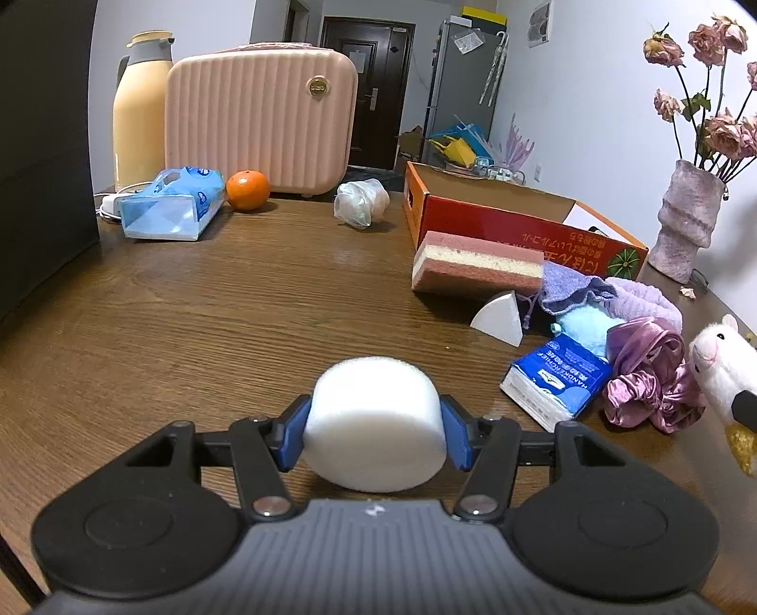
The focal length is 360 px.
- If the image is split into two equal columns numbered 0 and 1 from the left, which holds the pink ribbed case at (260, 121), column 1 or column 0?
A: column 0
B: column 1
- A
- If a cursor that belongs on the orange at (247, 189) sat on the blue tissue packet at (556, 379) instead, which way would it be off, right or left?
A: left
B: right
- B
- Suppose the image is mirrored so that its left and right trade places. Is the blue tissue pack then on the left or right side?
A: right
B: left
- A
- A cursor meant for the yellow thermos was placed on the pink-and-cream sponge by mistake. Which direction, as seen in this photo, corrects it: left or right?
A: left
B: right
- A
- Which direction, right or left, must x grow across the image so that the blue tissue packet at (556, 379) gets a smaller x than the yellow thermos?
A: right
B: left
- B
- If the camera moved only as far as the orange at (247, 189) is away, would it still fall short of the blue tissue packet at (556, 379)?
A: yes
B: no
- B
